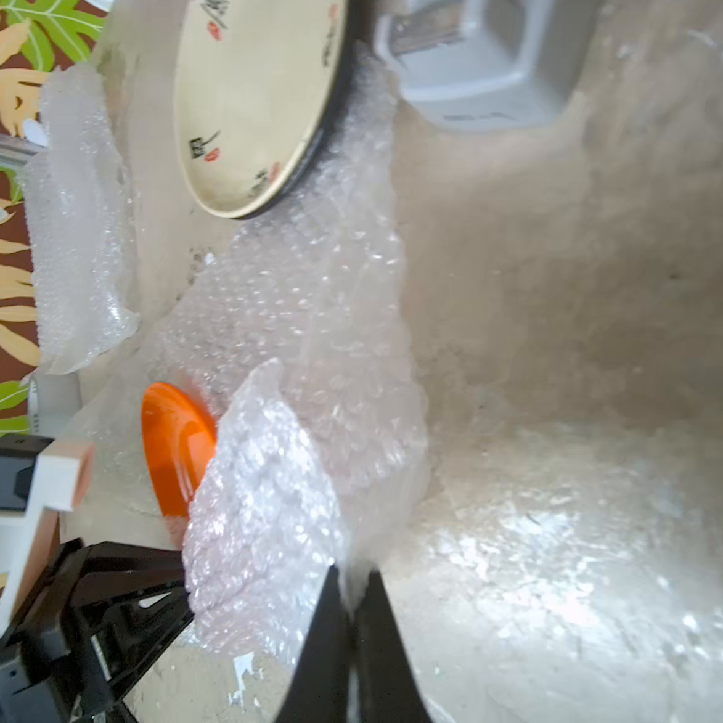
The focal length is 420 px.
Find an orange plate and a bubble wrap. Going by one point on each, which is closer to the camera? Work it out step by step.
Orange plate: pixel (175, 423), depth: about 28.9 cm
Bubble wrap: pixel (73, 179), depth: about 40.9 cm
Compare the depths: 28.9 < 40.9
Answer: orange plate
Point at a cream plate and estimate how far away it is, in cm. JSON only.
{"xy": [261, 46], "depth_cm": 23.3}
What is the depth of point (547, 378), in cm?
13.5
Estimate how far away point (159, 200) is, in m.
0.362
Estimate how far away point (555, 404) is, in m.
0.134
